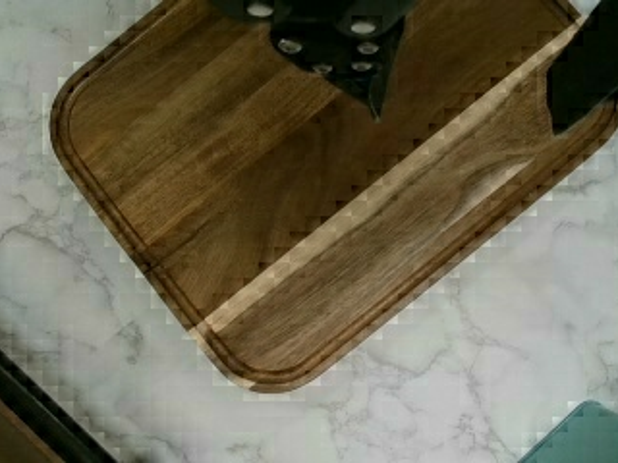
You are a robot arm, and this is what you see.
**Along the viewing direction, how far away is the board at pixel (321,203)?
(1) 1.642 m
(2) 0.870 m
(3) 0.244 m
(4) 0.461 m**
4

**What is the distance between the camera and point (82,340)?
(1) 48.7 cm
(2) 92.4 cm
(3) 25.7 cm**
1

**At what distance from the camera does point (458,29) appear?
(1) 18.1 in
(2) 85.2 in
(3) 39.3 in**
1

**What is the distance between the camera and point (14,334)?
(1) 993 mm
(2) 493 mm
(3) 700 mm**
2

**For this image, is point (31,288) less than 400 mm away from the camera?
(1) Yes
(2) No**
2

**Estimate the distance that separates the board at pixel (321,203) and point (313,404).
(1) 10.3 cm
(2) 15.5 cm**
2

